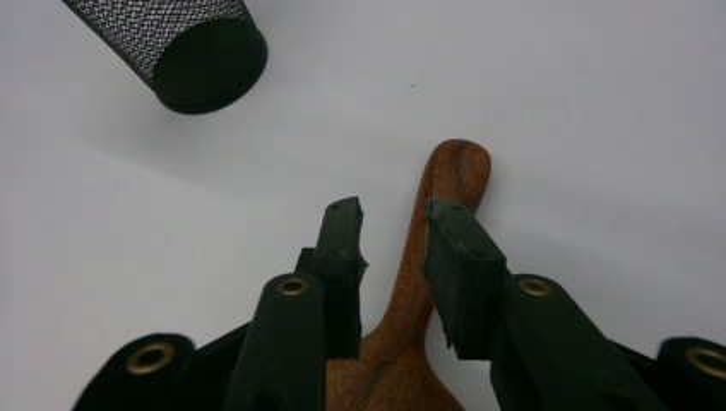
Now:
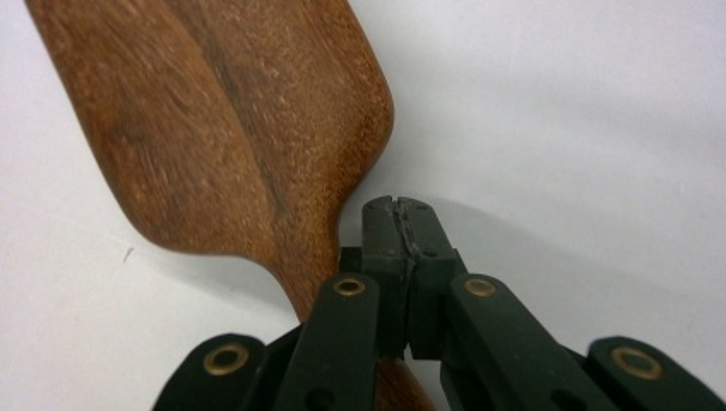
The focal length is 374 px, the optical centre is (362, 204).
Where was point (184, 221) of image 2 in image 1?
out of view
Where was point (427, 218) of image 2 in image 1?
on the gripper
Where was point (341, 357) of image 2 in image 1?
on the gripper
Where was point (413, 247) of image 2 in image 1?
on the gripper
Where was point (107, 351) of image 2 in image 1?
out of view
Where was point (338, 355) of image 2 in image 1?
on the gripper
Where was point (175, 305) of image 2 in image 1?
out of view
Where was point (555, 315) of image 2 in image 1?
out of view
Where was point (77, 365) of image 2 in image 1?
out of view
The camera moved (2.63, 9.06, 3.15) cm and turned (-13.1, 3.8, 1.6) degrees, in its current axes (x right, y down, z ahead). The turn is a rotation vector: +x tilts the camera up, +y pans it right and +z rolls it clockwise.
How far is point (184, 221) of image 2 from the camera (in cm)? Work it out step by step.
Same point in image 1: out of view, so can't triangulate
Estimated depth ≈ 8.7 cm
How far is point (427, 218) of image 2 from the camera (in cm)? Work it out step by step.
Same point in image 1: it moves with the camera, so can't triangulate
Estimated depth ≈ 8.9 cm
